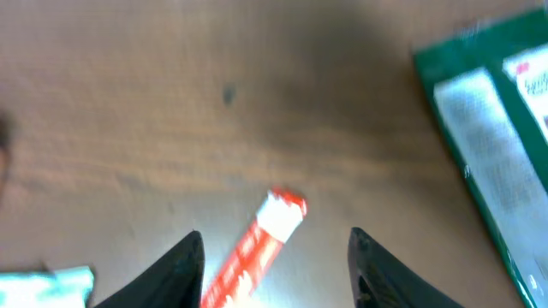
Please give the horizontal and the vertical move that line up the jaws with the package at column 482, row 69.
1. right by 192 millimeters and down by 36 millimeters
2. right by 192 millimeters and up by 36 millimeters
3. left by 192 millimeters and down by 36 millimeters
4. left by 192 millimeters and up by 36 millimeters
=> 2. right by 192 millimeters and up by 36 millimeters
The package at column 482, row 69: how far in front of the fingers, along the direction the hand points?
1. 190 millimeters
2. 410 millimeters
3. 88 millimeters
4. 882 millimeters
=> 1. 190 millimeters
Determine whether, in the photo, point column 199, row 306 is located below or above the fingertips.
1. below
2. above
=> 1. below
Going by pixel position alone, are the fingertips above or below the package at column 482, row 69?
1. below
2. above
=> 1. below
